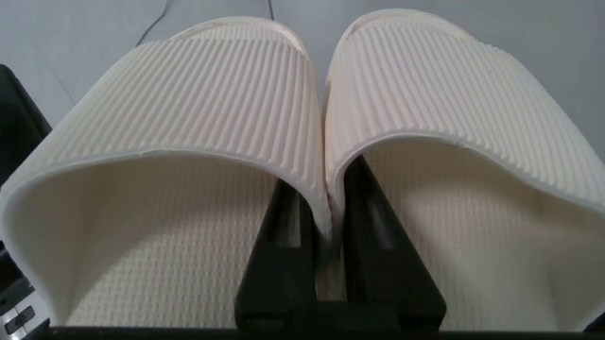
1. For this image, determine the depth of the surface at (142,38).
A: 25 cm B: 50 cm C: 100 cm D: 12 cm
C: 100 cm
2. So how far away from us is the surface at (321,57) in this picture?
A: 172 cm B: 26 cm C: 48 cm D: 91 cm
C: 48 cm
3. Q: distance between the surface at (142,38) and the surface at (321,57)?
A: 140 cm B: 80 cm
B: 80 cm
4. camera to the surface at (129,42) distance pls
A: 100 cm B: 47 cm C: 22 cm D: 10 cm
A: 100 cm
